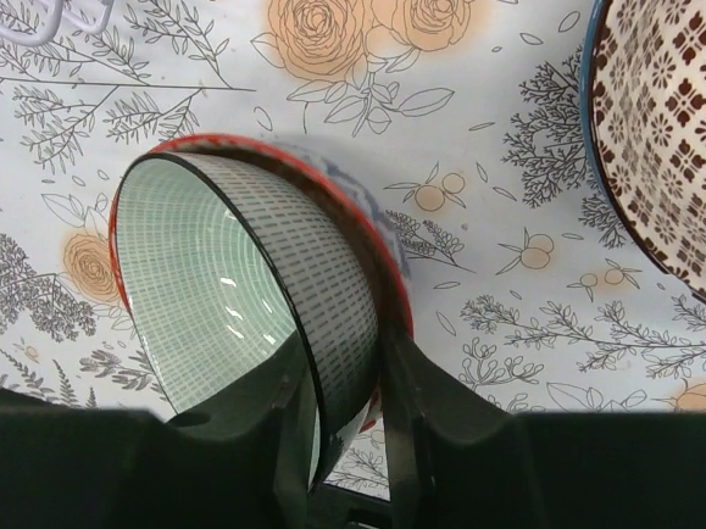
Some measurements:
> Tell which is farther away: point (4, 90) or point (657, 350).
Point (4, 90)
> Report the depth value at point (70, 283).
10.3 inches
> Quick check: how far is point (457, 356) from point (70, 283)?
8.2 inches
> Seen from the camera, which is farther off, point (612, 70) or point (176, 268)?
Point (176, 268)
